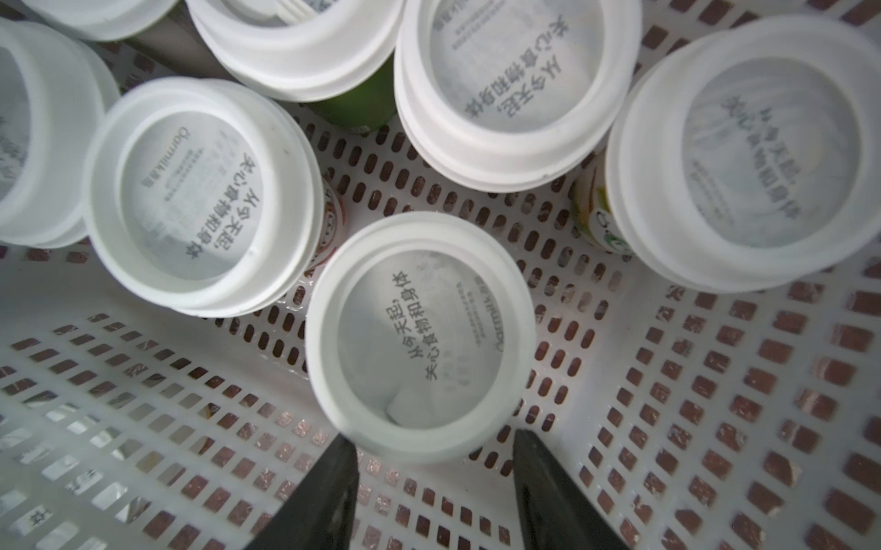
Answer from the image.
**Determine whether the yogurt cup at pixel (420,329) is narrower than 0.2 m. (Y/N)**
Y

